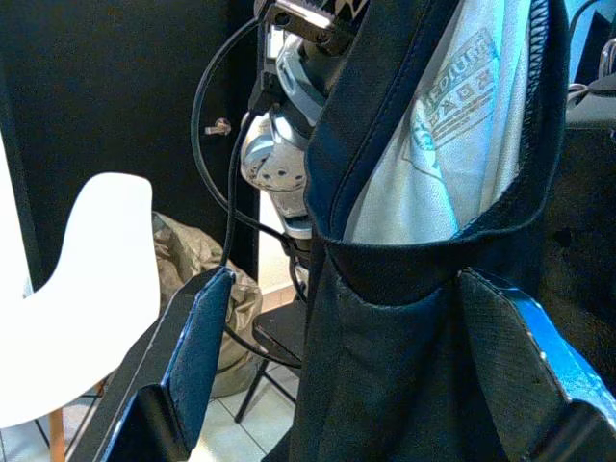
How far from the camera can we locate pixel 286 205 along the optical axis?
12.04 inches

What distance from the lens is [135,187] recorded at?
0.907 metres

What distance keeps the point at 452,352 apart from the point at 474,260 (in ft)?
0.088

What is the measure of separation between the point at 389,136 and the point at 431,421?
0.300 feet

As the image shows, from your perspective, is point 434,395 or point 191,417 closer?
point 191,417

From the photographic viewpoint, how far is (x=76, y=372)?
2.578 ft

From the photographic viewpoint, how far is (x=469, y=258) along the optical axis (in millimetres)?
101

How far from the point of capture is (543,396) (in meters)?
0.068

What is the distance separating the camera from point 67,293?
0.887 m

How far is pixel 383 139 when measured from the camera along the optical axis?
13.5cm

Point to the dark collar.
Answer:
[384,280]

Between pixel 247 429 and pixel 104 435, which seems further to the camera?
pixel 247 429

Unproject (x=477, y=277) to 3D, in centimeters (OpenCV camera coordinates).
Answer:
(4.1, 1.2, 9.6)

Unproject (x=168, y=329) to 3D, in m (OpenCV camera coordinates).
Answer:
(-0.029, 0.021, 0.080)

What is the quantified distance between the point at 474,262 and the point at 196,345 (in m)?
0.072

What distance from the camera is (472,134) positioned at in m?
0.119

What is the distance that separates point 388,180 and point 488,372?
70 mm

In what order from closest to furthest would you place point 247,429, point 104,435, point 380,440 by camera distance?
point 104,435 < point 380,440 < point 247,429
